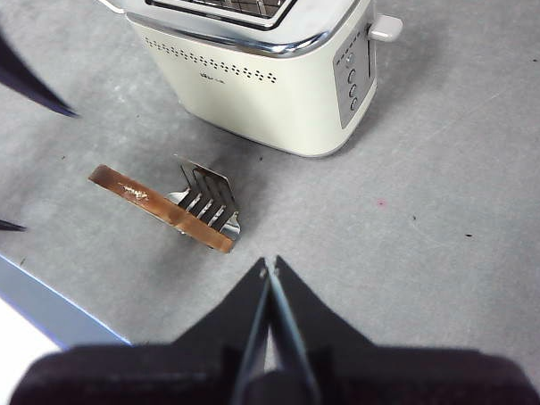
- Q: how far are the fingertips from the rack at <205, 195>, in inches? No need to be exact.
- Close to 14 in.
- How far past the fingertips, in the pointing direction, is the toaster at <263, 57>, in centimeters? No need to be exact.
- Around 26 cm to go.
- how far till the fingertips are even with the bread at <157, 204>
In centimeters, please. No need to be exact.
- 21 cm.
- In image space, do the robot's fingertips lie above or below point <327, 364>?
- The robot's fingertips appear above point <327, 364> in the image.
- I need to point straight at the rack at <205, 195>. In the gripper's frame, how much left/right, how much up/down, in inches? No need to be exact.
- The sideways and vertical offset from the gripper's axis to the rack at <205, 195> is 3 in left and 4 in down.
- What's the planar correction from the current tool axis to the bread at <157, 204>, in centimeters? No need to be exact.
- It's 10 cm left and 6 cm down in the gripper's frame.
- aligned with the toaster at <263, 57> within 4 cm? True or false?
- False.
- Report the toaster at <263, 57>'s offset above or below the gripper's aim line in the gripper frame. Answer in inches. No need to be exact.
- The gripper should go 2 in up.
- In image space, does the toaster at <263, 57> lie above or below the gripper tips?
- The toaster at <263, 57> appears above the gripper tips in the photo.
